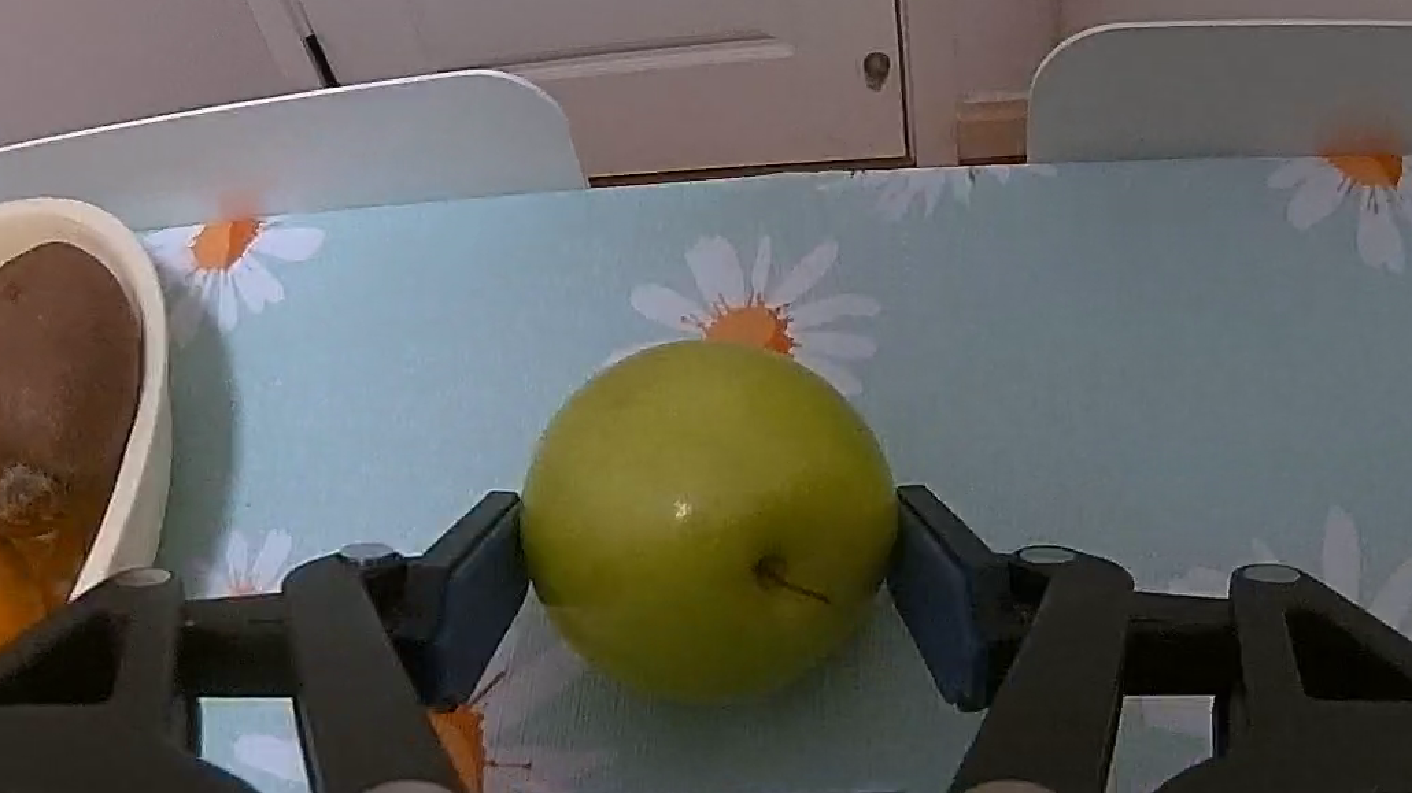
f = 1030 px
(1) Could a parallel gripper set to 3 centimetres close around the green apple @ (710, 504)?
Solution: No
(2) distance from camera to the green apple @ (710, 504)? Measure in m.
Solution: 0.124 metres
